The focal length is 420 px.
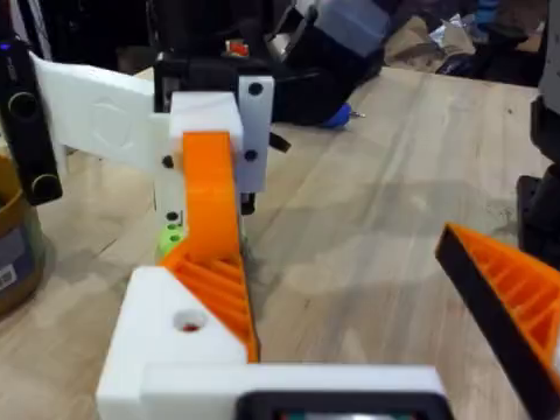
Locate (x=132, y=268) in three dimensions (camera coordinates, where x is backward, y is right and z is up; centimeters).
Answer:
(-39.9, -14.3, -5.7)

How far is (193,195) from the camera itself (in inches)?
5.87

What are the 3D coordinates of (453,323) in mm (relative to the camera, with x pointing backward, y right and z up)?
(-370, 145, -96)

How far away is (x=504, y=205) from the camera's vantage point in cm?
51.8

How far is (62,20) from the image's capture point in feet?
7.294

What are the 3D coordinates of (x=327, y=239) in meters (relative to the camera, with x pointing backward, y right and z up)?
(-0.452, 0.049, -0.031)

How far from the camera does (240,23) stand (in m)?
0.309

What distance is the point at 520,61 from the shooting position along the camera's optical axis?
169.3 centimetres

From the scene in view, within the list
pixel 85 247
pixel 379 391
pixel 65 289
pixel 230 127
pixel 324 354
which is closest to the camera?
pixel 379 391

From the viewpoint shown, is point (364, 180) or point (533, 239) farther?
point (364, 180)

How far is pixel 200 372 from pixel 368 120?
0.632 meters

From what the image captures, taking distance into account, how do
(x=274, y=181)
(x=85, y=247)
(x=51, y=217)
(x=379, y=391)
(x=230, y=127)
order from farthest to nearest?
(x=274, y=181) > (x=51, y=217) > (x=85, y=247) > (x=230, y=127) > (x=379, y=391)

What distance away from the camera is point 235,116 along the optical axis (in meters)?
0.190

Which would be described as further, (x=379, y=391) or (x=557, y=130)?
(x=557, y=130)

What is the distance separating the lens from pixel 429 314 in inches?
14.82

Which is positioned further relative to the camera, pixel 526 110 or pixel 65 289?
pixel 526 110

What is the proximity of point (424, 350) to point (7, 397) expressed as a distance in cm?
31.5

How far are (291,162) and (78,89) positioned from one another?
0.354 meters

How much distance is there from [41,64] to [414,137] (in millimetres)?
533

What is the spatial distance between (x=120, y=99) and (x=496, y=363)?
0.333m

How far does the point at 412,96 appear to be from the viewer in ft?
2.616

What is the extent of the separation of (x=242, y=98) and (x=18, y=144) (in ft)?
0.536

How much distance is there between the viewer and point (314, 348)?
340 mm
